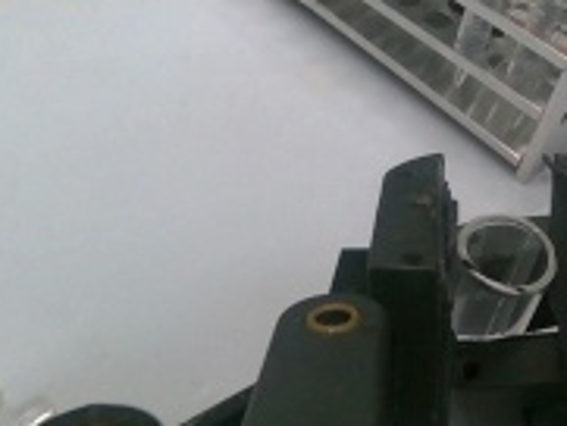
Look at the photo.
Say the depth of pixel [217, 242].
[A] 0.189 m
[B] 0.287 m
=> [B]
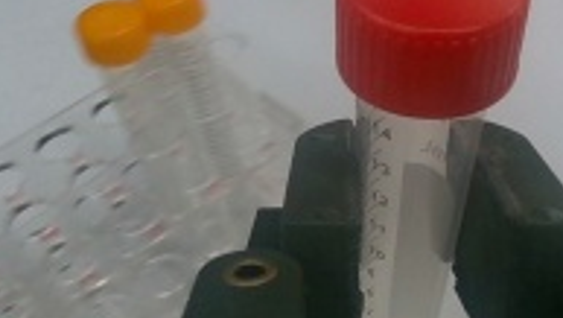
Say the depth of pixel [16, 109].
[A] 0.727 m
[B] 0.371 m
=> [B]
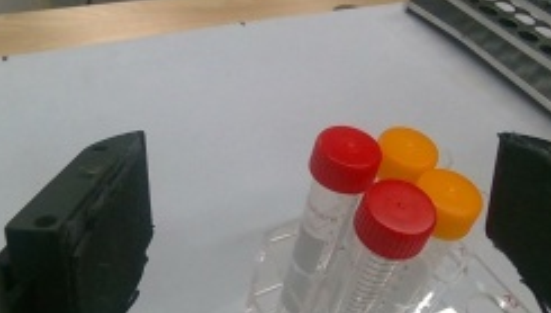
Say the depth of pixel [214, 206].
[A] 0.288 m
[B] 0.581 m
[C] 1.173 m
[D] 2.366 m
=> [A]
